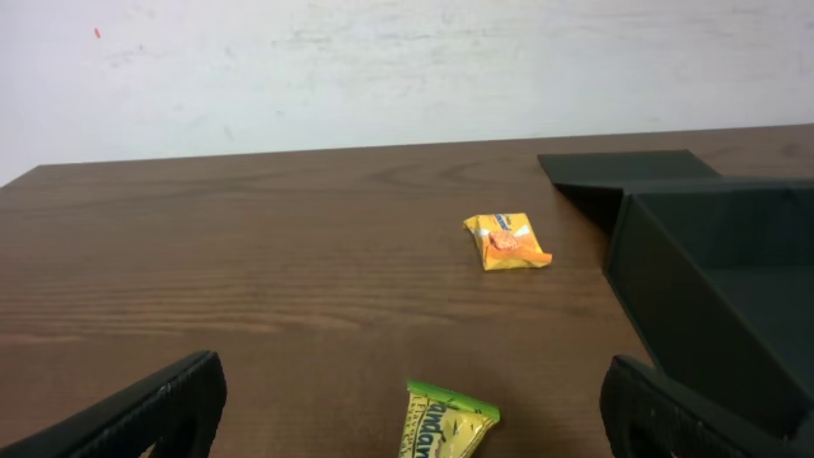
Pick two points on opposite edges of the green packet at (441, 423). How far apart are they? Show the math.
True span ~ 4.4 cm
Edges: (405, 419), (487, 429)
Apparent span = sqrt((487 - 405)**2 + (429 - 419)**2) = 83 px
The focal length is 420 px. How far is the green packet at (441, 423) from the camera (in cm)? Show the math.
Distance = focal length * true span / apparent span = 420 * 4.4 / 83 = 22.3 cm
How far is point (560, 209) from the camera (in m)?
0.446
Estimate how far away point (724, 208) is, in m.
0.318
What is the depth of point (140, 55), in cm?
57.2
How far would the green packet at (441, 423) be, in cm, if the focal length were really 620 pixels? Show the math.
Distance = focal length * true span / apparent span = 620 * 4.4 / 83 = 32.9 cm
